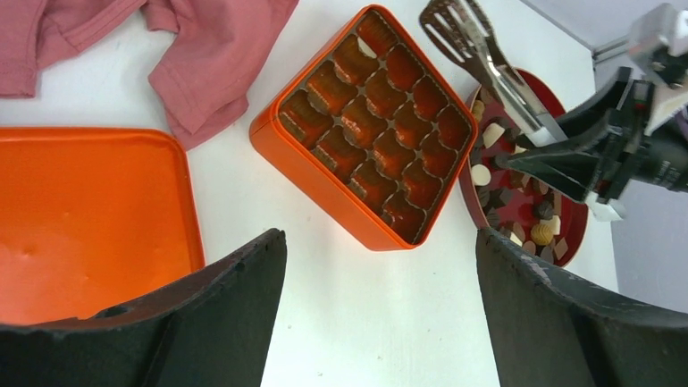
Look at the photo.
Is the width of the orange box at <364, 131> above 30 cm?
no

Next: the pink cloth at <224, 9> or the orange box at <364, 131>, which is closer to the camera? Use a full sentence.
Of the pink cloth at <224, 9> and the orange box at <364, 131>, the shallower in depth is the pink cloth.

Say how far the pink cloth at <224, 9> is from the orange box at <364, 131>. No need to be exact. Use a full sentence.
The distance from the pink cloth at <224, 9> to the orange box at <364, 131> is 16 cm.

